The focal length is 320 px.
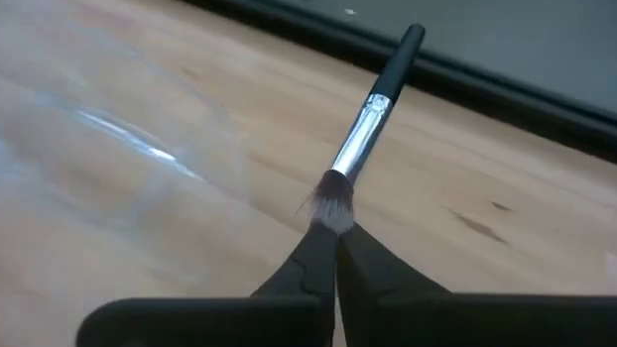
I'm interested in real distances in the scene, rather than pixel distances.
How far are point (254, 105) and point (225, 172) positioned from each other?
0.185 ft

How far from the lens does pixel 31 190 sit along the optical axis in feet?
0.622

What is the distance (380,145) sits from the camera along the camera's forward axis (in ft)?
0.708

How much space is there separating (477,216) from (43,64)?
1.070 ft

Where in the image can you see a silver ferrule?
(363, 135)

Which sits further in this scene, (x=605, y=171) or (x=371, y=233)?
(x=605, y=171)

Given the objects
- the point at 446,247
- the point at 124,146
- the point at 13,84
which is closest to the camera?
the point at 446,247

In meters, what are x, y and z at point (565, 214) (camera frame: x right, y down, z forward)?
(0.156, 0.025, 0.196)

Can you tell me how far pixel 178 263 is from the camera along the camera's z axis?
0.171 metres

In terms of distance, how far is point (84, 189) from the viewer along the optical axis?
0.191 metres

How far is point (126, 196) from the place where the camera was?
0.622 ft

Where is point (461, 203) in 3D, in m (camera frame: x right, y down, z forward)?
(0.093, 0.018, 0.197)

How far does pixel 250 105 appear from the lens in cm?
22.9

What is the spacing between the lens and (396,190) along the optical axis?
0.655 ft

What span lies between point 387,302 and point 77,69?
0.282m

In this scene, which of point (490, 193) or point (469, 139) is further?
point (469, 139)

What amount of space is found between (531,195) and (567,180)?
3.0 cm

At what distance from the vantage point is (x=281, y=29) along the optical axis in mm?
263
